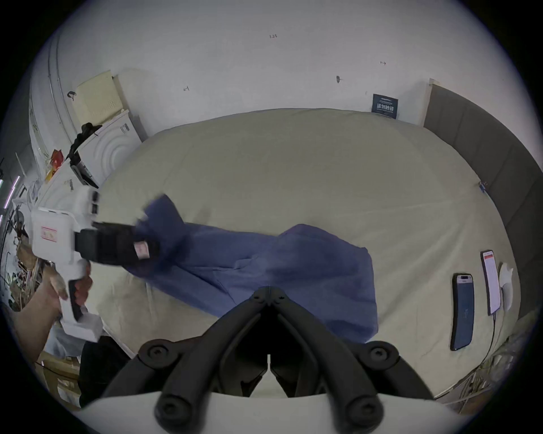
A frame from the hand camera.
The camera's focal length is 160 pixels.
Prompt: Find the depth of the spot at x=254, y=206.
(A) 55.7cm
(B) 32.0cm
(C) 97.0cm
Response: B

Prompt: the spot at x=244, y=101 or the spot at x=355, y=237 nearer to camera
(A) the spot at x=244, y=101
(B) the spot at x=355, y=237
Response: B

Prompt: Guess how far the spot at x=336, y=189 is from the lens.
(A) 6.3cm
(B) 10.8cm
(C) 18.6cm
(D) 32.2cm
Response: D

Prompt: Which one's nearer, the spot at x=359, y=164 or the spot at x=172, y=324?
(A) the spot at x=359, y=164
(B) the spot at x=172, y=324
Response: B

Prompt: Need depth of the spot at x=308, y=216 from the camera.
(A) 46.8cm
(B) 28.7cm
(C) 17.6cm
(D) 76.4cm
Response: B

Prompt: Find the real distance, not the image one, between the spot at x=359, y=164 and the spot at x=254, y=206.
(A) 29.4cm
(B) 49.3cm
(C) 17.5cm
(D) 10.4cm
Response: A

